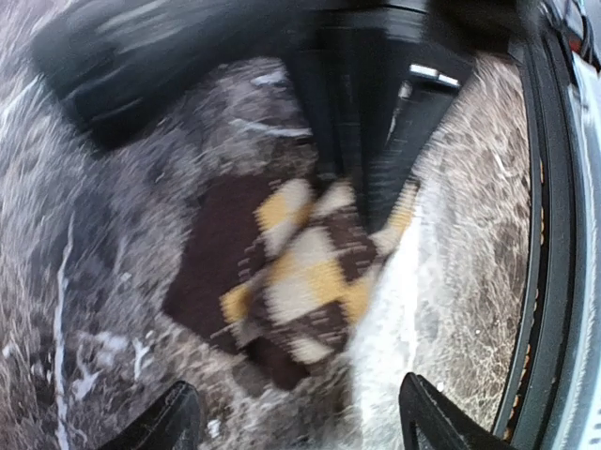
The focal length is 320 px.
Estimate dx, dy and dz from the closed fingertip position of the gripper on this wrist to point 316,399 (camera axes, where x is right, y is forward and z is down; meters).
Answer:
(0.008, 0.035, 0.023)

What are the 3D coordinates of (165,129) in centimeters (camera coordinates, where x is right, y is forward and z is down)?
(-6.7, 15.6, -5.1)

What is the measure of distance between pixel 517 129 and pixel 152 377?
256 mm

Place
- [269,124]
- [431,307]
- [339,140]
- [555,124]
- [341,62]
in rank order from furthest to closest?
[555,124] → [269,124] → [431,307] → [339,140] → [341,62]

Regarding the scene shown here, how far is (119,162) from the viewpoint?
15.0 cm

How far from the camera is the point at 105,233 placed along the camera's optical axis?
139mm

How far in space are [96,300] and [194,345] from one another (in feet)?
0.174

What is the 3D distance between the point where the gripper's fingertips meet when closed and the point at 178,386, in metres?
0.037

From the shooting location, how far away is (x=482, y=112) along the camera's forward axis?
0.175 meters

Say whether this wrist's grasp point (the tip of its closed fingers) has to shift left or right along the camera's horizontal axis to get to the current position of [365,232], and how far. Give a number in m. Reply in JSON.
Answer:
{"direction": "right", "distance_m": 0.024}

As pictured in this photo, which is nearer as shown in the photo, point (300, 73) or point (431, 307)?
point (300, 73)

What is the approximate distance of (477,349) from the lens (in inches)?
5.31

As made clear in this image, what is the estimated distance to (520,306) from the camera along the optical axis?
0.466ft

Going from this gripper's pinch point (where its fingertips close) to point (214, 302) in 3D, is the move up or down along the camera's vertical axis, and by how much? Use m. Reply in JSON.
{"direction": "up", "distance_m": 0.019}

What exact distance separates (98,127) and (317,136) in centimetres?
8.0

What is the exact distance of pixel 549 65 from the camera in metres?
0.202

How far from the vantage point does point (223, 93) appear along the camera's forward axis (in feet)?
0.538

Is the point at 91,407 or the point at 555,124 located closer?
the point at 91,407

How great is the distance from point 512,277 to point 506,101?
12.4 centimetres

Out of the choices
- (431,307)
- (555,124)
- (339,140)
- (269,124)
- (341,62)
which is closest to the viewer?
(341,62)

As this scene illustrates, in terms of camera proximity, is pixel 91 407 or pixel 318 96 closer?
pixel 318 96

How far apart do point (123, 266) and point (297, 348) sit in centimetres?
9.1

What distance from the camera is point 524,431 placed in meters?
0.122

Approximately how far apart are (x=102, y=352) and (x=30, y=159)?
123 millimetres

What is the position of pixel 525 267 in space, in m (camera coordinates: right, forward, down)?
(0.131, 0.148, 0.023)

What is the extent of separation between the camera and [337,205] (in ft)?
0.363

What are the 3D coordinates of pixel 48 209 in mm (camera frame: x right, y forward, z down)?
(-132, 140, -9)
